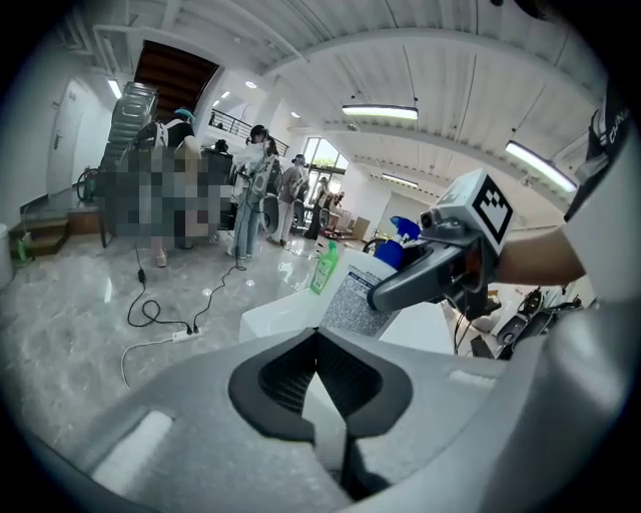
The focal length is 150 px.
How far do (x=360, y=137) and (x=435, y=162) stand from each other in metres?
1.960

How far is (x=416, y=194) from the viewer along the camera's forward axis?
4.414m

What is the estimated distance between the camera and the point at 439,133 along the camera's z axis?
5.844 ft

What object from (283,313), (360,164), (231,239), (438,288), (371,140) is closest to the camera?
(438,288)

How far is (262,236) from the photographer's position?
9.418 feet

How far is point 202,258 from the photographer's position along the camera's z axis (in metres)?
1.504

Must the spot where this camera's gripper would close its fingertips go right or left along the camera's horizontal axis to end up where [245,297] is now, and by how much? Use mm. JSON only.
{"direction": "left", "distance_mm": 646}

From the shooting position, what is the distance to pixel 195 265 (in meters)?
1.344

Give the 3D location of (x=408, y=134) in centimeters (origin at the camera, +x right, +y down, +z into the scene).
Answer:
(168.7, -222.9, 213.0)

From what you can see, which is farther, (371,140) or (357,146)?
(357,146)

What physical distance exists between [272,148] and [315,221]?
7.735 ft

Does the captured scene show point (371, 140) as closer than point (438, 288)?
No

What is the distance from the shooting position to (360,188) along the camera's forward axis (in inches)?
197.63

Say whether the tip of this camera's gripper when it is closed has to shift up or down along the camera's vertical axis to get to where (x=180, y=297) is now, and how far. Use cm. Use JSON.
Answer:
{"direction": "down", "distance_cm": 28.2}

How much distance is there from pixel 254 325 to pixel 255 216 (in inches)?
64.72

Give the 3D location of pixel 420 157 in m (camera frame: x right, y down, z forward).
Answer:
(2.523, -2.376, 2.926)

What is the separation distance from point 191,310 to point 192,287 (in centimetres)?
27.9

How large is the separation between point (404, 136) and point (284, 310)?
340.3cm

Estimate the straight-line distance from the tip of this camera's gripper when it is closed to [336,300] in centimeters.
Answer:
2.9

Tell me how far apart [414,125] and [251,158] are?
2801 millimetres

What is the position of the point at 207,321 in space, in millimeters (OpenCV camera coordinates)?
(-765, 468, 874)

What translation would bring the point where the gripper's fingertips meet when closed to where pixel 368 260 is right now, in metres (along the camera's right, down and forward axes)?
(0.038, -0.048, 0.024)

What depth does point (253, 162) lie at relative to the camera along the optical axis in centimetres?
147.6

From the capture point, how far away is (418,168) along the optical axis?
3.502 m

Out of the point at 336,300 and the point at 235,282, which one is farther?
the point at 235,282

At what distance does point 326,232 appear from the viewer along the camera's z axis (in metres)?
4.740

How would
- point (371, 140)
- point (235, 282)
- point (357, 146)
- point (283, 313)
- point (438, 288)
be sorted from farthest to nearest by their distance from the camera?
point (357, 146) > point (371, 140) > point (235, 282) > point (283, 313) > point (438, 288)
